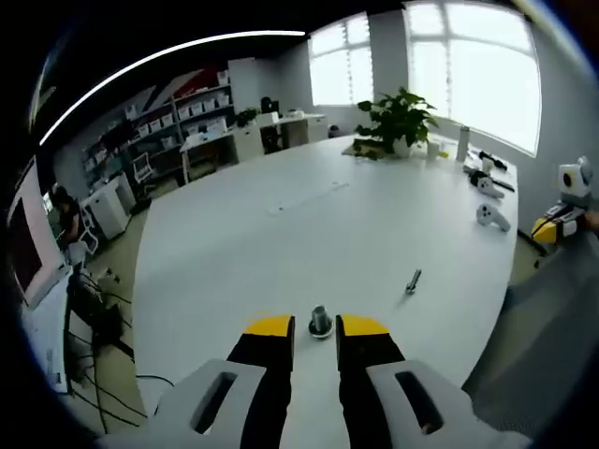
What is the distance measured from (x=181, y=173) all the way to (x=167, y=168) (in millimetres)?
572

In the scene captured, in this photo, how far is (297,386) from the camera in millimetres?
205

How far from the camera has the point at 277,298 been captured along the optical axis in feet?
1.087

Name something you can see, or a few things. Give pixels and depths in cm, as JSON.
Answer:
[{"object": "upright stud", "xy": [320, 320], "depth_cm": 23.6}, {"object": "potted plant", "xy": [401, 117], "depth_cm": 74.3}]

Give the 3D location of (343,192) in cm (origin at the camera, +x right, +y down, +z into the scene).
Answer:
(10.4, -11.5, 62.3)

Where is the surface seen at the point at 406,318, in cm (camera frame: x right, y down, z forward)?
(15.5, 14.7, 27.1)

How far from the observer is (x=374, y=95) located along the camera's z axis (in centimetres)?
233.4

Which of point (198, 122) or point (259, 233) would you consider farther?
point (198, 122)

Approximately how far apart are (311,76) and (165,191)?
145.91 inches

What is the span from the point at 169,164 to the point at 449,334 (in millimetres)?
5586

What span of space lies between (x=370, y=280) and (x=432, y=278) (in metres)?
0.130

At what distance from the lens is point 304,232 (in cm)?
47.4

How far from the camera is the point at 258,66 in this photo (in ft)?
12.703

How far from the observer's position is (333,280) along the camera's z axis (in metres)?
0.355

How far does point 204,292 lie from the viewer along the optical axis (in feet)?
1.134

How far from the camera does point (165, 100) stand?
10.381ft

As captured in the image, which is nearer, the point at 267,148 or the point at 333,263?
the point at 333,263

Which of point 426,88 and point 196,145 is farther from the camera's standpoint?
point 196,145
